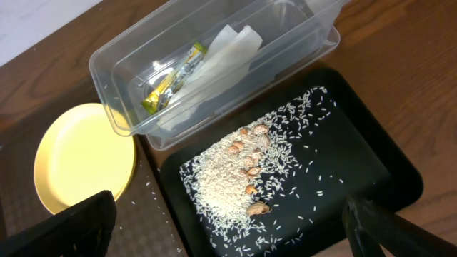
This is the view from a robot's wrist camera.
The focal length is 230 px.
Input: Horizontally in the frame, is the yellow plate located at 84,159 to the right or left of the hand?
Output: left
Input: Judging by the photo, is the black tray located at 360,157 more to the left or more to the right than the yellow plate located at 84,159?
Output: right
